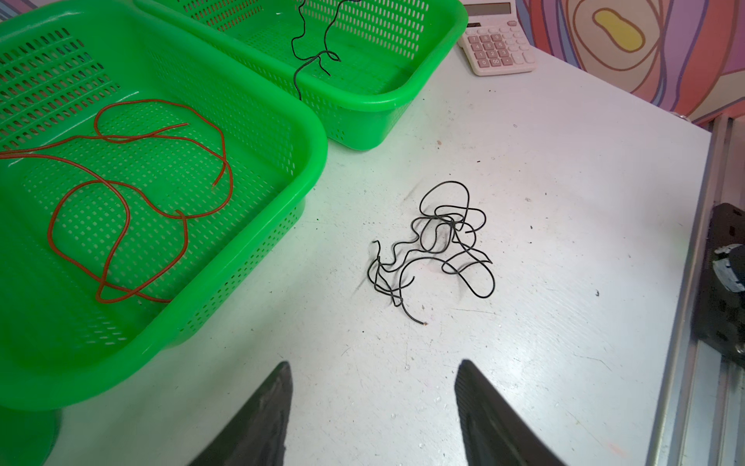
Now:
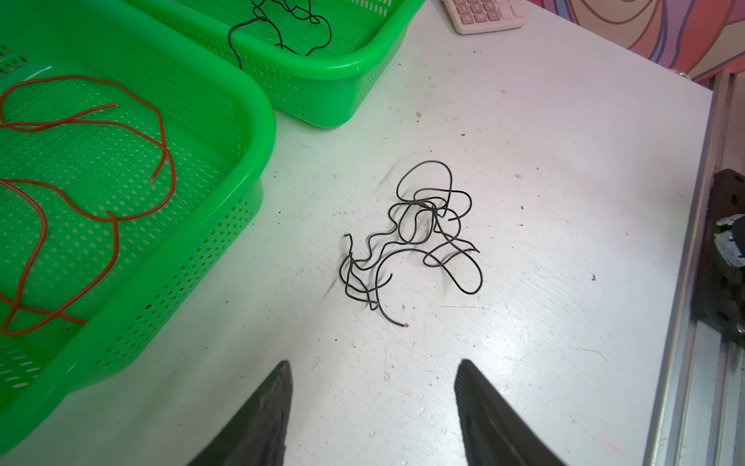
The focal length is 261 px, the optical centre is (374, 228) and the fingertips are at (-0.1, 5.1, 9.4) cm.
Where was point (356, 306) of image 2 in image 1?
[381, 304]
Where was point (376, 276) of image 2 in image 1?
[400, 278]
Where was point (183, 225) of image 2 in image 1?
[245, 228]
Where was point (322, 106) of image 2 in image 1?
[359, 133]
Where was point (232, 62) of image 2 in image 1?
[293, 94]
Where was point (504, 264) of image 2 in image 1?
[514, 276]
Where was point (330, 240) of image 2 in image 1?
[359, 245]
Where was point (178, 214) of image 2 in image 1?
[233, 216]
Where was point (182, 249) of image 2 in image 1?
[246, 249]
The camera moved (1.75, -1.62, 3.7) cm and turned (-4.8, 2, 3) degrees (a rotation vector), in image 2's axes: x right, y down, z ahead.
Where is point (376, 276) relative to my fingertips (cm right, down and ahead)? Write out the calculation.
Same point in image 1: (400, 278)
Lens distortion: small
Corrected for the turn = (400, 278) rotated by (4.8, -2, -3) degrees = (393, 254)
Shift in y = 254 - 276 = -22 px
Pixels from centre = 254 - 228 = 26 px
Depth = (focal length * move down - pixels from centre * move ahead) / shift = (261 * (-1.62) - 26 * 3.7) / (-22) = (-422.82 - 96.2) / (-22) = -519.02 / (-22) = 23.6 cm
Right of the camera: about 0.2 cm
Down from the camera: about 4.1 cm
From the fingertips = (right, down, depth) - fingertips = (0.2, 4.1, 23.6) - (-0.1, 5.1, 9.4) = (0.3, -1.0, 14.2) cm
Would the fingertips close on that exact spot? no
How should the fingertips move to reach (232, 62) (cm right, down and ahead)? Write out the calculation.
Same point in image 1: (293, 94)
Lens distortion: small
Corrected for the turn = (293, 94) rotated by (4.8, -2, -3) degrees = (271, 68)
Shift in x = 271 - 232 = 39 px
Pixels from centre = 271 - 374 = -103 px
Depth = (focal length * move right - pixels from centre * move ahead) / shift = (261 * 1.75 - (-103) * 3.7) / 39 = (456.75 - (-381.1)) / 39 = 837.85 / 39 = 21.5 cm
Right of the camera: about -11.8 cm
Down from the camera: about -12.8 cm
From the fingertips = (right, down, depth) - fingertips = (-11.8, -12.8, 21.5) - (-0.1, 5.1, 9.4) = (-11.7, -17.9, 12.1) cm
Would the fingertips close on that exact spot? no
